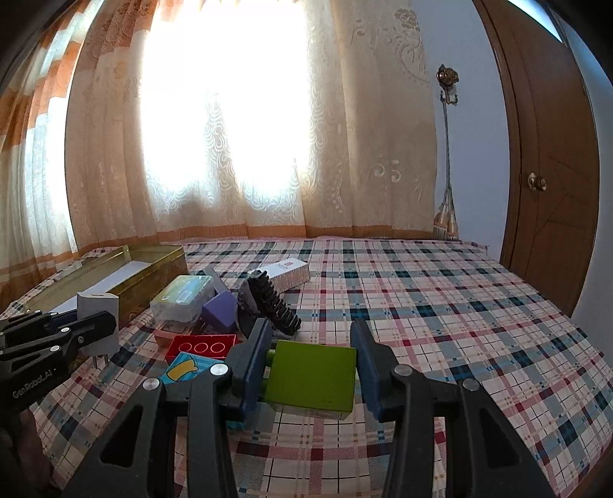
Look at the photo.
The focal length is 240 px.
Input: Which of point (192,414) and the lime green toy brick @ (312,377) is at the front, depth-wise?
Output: point (192,414)
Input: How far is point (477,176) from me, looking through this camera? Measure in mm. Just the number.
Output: 508
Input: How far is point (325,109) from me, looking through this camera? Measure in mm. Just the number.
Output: 424
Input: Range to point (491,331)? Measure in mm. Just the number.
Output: 201
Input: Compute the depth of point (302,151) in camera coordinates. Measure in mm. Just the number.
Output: 478
